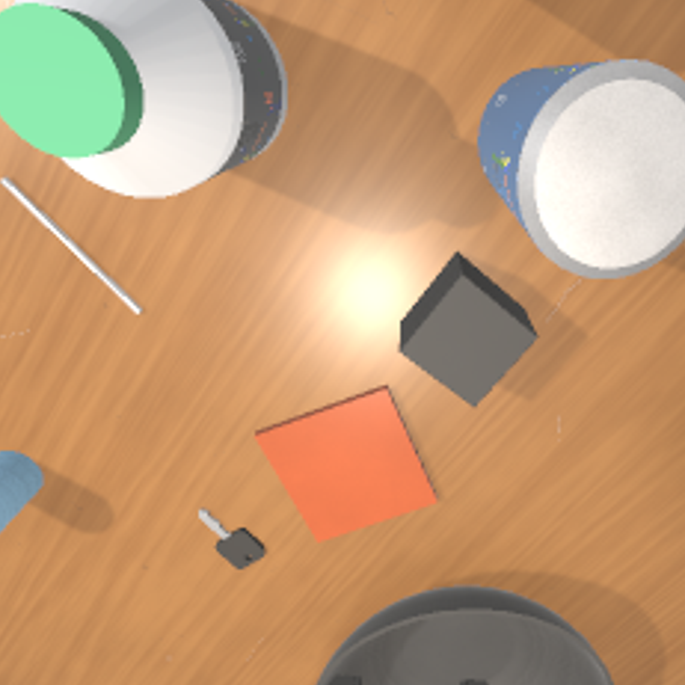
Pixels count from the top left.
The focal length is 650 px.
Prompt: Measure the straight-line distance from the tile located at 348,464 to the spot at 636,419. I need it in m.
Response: 0.16

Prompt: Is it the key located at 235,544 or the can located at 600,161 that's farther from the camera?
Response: key

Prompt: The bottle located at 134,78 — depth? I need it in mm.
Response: 185

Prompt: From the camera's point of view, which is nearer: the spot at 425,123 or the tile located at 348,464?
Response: spot at 425,123

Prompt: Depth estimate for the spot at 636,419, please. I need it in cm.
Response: 33

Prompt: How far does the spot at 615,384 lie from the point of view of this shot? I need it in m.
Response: 0.33

